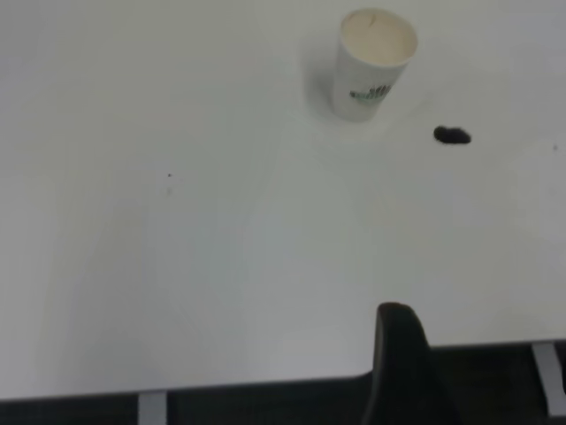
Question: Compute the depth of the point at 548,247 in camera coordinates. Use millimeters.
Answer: 615 millimeters

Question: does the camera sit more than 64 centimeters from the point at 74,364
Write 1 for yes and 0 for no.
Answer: 0

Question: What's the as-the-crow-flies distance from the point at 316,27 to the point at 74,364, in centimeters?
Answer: 50.4 centimeters

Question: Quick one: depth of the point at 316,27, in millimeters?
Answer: 724 millimeters

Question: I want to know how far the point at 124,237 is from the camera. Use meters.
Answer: 0.563 meters

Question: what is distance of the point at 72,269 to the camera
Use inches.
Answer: 21.4 inches

